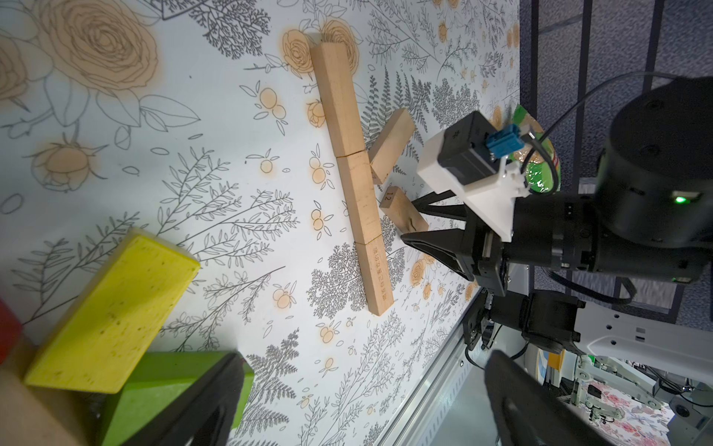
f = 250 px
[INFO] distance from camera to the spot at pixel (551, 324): 40.5 cm
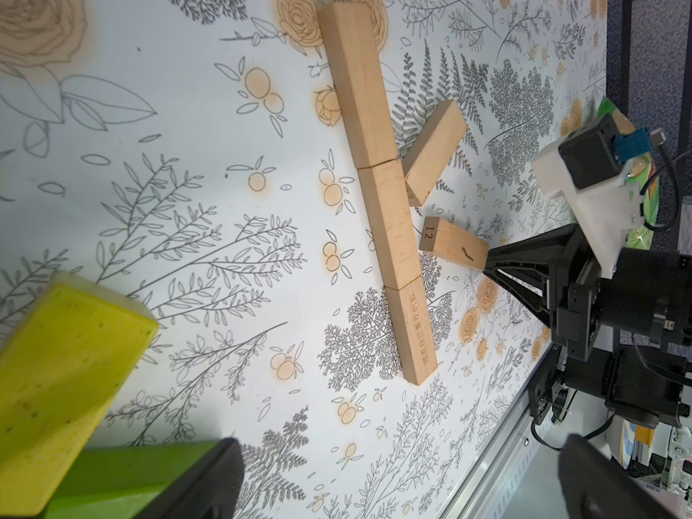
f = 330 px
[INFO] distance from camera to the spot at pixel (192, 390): 15.8 cm
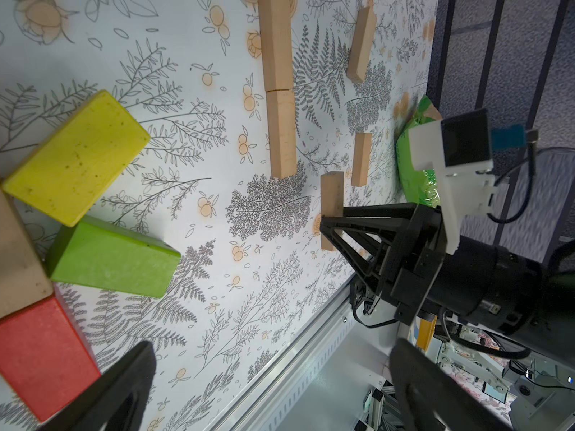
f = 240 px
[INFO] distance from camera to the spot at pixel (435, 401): 6.9 cm
